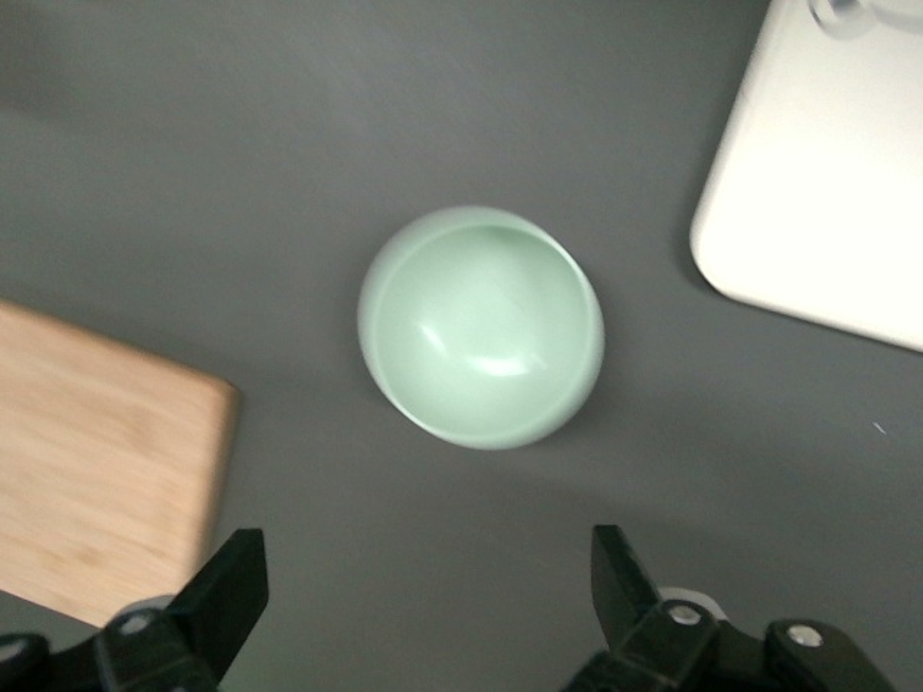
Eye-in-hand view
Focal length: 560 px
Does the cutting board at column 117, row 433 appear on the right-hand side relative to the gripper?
no

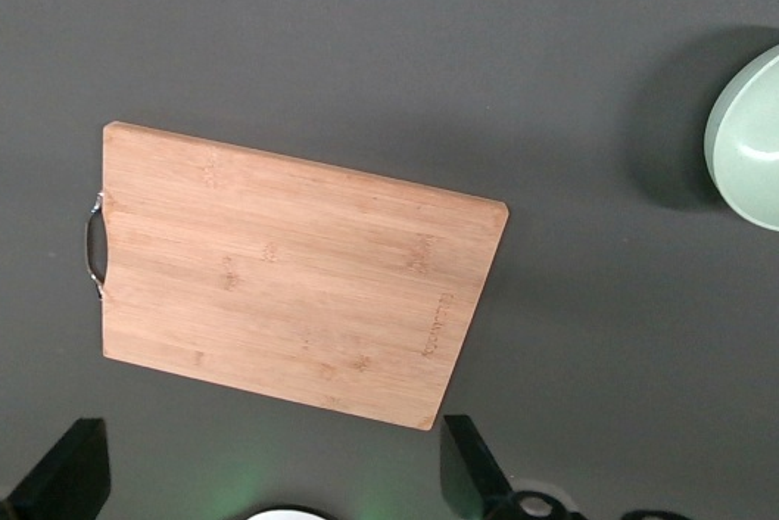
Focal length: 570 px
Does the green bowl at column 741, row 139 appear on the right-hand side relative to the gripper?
yes

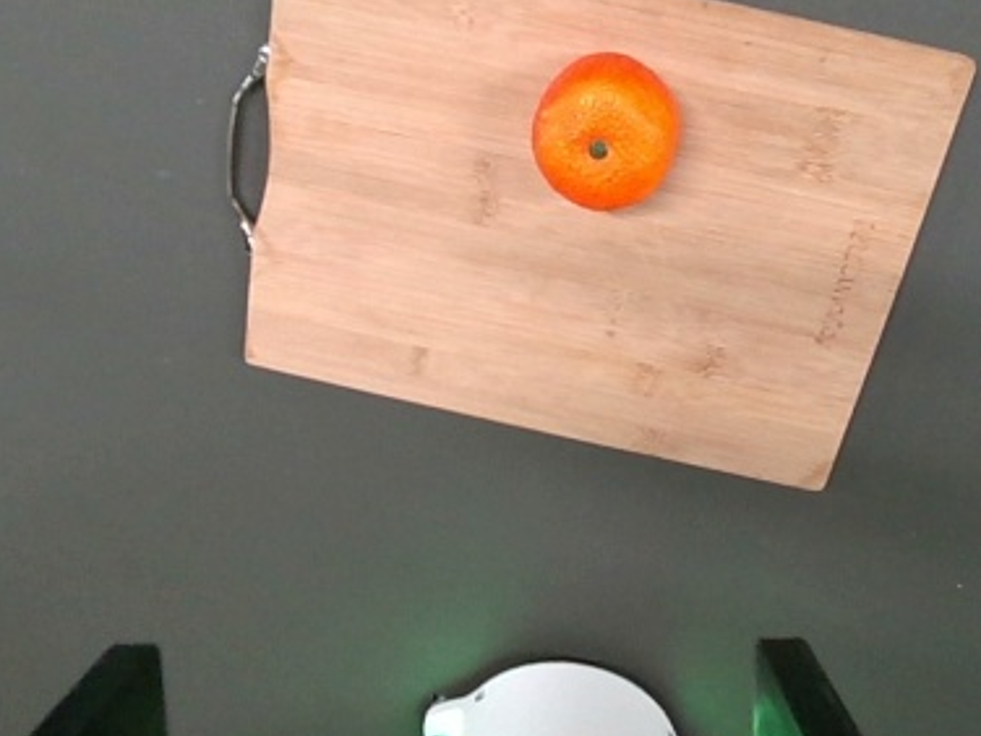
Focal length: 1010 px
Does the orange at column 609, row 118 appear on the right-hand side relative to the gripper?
yes

